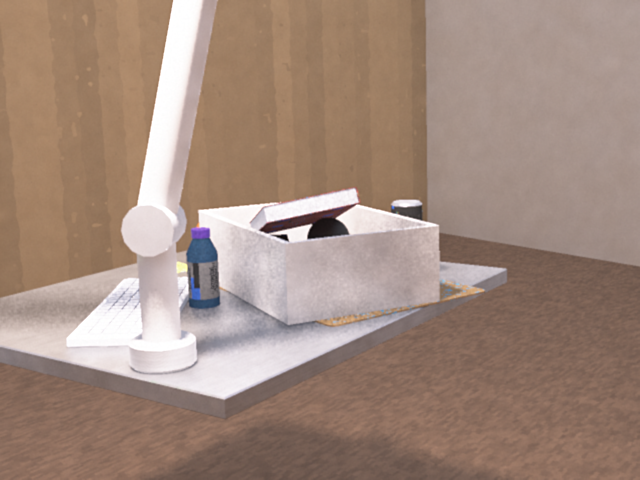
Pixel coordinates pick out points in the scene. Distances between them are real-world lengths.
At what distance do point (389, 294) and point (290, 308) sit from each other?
0.165m

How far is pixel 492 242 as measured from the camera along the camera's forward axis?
18.422 feet

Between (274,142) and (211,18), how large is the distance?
13.617ft

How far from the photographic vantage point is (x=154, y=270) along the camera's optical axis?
3.792 ft

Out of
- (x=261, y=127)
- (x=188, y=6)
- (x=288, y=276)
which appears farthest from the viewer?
(x=261, y=127)

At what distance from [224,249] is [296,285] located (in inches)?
10.06

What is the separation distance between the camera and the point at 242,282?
150.9cm

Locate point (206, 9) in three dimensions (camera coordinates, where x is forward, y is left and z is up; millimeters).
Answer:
(1100, 133, 271)

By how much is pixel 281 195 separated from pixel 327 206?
386.4 centimetres

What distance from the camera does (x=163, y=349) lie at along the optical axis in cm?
115.7

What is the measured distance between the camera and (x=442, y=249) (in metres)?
5.451

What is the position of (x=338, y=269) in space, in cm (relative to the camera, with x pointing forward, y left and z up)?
(138.0, -2.7, -4.3)

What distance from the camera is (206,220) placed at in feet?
5.375

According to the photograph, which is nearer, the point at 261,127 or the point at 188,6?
the point at 188,6

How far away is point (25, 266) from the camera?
4.459m

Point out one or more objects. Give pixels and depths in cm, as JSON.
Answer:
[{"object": "bottle", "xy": [202, 270], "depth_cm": 146.3}]

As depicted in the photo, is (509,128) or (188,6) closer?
(188,6)

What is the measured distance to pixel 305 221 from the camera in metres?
1.597
